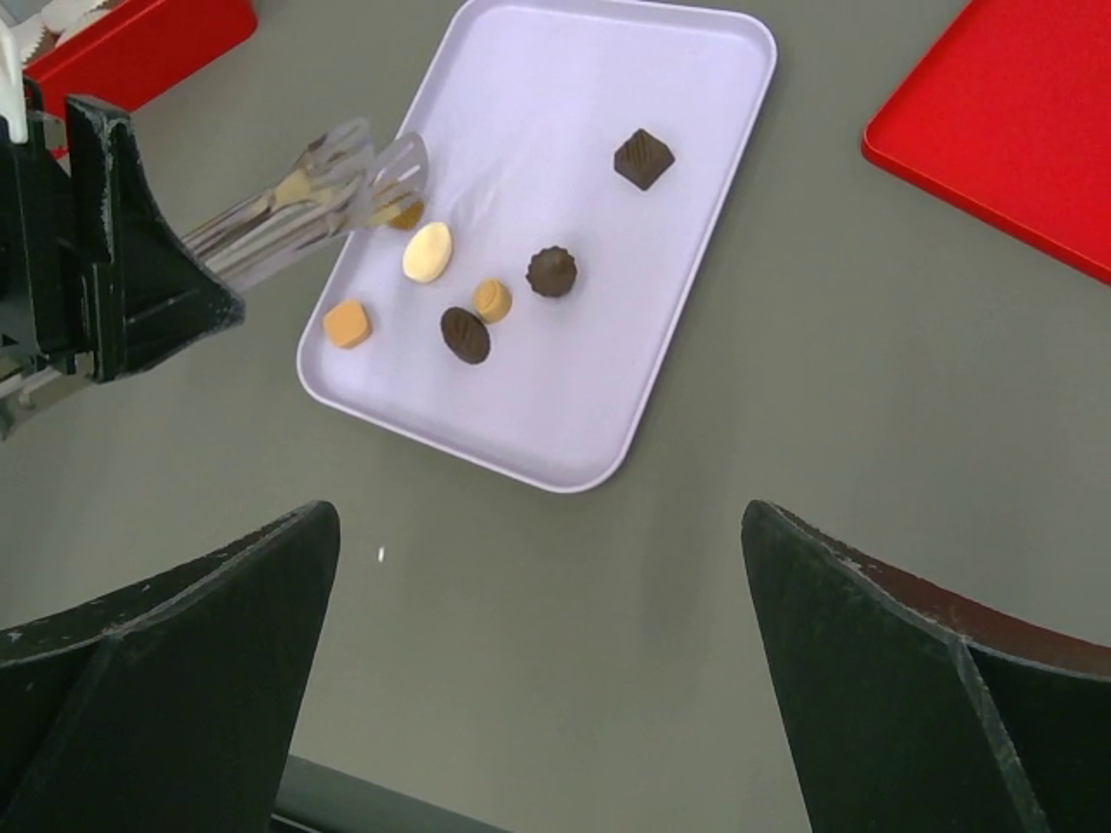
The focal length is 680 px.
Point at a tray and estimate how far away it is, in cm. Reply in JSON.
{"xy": [539, 87], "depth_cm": 44.0}
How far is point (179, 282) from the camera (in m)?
0.28
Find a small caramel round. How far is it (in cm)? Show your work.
Pixel: (349, 328)
Endpoints: (326, 335), (367, 314)
Size in the image = √((367 − 326)² + (335 − 314)²) = 46 px
True size ≈ 2.9 cm
Distance = focal length × true size / size in the image = 680 × 2.9 / 46 = 42.9 cm
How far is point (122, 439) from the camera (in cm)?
46.4
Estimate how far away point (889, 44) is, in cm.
38.5
